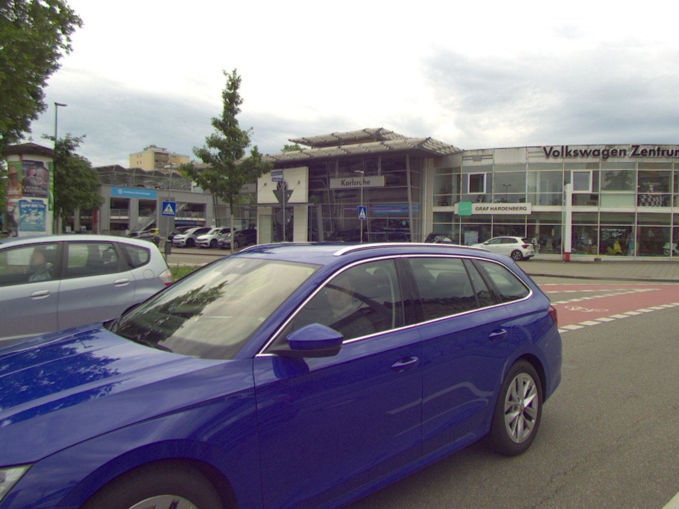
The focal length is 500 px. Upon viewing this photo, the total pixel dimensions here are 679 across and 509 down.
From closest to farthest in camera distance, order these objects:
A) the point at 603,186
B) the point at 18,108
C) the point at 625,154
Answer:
the point at 18,108, the point at 625,154, the point at 603,186

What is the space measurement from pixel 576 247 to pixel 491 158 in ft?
26.1

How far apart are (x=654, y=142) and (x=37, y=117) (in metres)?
36.5

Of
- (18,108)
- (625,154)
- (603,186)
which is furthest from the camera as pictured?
(603,186)

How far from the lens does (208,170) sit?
17.0m

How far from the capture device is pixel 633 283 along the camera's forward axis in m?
18.4

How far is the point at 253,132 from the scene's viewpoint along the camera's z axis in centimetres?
1675

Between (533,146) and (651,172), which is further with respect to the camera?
(651,172)

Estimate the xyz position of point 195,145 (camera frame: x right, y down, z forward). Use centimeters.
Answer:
(-497, -363, 1693)

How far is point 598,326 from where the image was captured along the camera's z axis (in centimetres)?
901

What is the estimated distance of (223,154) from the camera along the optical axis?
1602 centimetres

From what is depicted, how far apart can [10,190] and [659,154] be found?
1383 inches

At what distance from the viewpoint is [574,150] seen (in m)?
32.6

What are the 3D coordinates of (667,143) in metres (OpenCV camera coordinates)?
(20.65, -6.72, 32.02)

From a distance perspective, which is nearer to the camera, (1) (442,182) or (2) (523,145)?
(2) (523,145)

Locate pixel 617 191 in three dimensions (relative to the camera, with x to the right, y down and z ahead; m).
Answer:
(17.73, -3.90, 32.50)

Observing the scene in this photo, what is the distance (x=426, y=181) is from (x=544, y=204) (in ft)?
26.8

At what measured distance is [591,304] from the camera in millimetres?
11941

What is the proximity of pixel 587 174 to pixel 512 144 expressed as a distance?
275 inches

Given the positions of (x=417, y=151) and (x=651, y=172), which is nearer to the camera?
(x=417, y=151)

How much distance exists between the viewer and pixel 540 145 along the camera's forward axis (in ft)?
109

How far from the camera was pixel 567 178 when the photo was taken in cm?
3755

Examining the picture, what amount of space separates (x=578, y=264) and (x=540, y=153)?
8587mm
